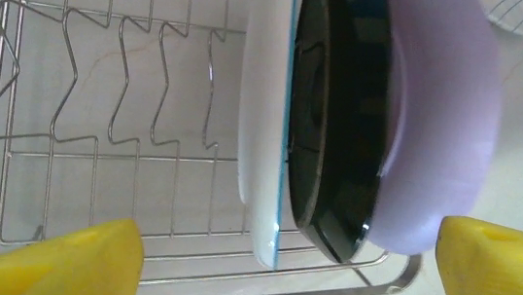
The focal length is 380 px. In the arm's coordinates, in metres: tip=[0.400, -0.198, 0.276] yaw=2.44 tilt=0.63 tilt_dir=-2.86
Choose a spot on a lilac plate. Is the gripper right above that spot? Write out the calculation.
Lilac plate: pixel (442, 115)
Where the gripper would land: (179, 154)
Gap right in the picture ≈ 0.107 m
Gap up in the picture ≈ 0.029 m
Picture right, in the arm's axes = (cos(yaw), sin(yaw)) = (cos(2.44), sin(2.44)) = (-0.764, 0.645)
Picture up, in the arm's axes = (-sin(yaw), cos(yaw)) = (-0.645, -0.764)
Move = gap right × picture right + gap up × picture up = 0.107 × (-0.764, 0.645) + 0.029 × (-0.645, -0.764) = (-0.100, 0.047) m
Target = tip + move = (0.400, -0.198) + (-0.100, 0.047) = (0.300, -0.151) m
Length of the move = √((-0.100)² + 0.047²) = 0.110 m
Lined up (within 0.02 m)? 0.110 ≥ 0.02, so no
